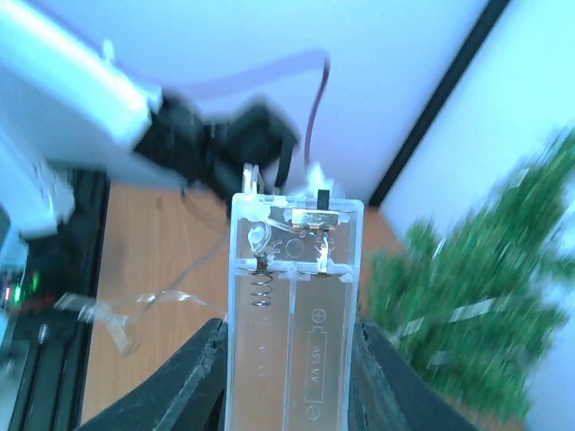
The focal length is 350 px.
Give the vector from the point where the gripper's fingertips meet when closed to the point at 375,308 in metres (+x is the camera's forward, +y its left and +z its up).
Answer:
(0.279, -0.092, -0.068)

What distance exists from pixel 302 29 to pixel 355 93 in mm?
199

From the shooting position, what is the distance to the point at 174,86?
681 millimetres

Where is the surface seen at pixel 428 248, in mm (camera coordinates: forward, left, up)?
(355, -142, -35)

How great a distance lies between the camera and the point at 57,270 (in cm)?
46.4

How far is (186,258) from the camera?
0.67 metres

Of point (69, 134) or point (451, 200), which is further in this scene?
point (451, 200)

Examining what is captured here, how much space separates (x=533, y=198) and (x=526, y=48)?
59.5 centimetres

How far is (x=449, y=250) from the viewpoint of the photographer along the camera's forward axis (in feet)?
1.05

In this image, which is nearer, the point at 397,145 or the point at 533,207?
the point at 533,207

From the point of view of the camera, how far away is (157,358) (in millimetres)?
509

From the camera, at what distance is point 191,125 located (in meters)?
0.36

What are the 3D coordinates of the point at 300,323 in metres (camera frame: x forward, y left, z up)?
(0.087, -0.003, -0.027)

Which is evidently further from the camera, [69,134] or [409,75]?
[409,75]

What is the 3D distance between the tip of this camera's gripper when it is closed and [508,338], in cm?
28.5

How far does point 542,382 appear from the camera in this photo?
0.62 meters

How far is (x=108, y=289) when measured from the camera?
563 mm

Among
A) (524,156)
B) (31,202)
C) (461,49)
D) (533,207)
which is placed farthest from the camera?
(461,49)

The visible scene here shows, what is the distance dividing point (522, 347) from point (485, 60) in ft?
2.28

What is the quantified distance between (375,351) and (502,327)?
11.24 inches

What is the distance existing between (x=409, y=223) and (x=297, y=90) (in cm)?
46.4

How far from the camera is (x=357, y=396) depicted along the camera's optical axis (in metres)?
0.08

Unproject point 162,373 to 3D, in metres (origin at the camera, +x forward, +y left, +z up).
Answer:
(0.063, 0.022, -0.029)

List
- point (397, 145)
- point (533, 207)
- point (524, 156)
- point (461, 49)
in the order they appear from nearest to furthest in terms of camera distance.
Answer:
point (533, 207), point (524, 156), point (461, 49), point (397, 145)

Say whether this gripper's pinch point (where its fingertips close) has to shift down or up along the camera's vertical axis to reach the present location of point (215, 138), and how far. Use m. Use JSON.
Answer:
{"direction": "up", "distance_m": 0.112}

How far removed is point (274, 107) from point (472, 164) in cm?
46.0

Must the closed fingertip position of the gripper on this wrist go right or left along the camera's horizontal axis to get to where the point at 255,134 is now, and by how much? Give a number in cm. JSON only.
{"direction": "left", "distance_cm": 3.5}
